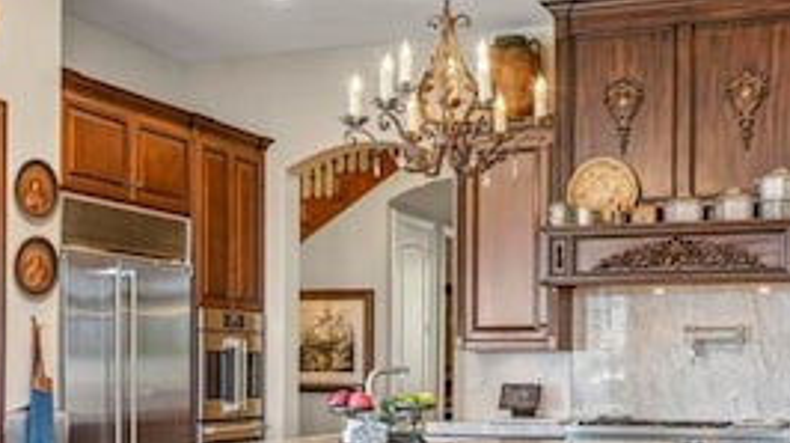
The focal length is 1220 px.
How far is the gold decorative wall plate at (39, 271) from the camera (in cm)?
541.0
